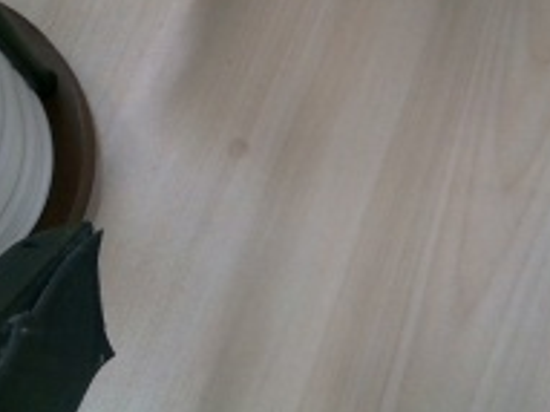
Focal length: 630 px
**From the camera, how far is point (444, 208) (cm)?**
Looks like 19 cm.

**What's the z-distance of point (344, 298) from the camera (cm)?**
Maybe 18 cm.

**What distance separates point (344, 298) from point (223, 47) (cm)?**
9 cm or so.

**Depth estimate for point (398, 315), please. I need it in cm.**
Close to 18 cm.

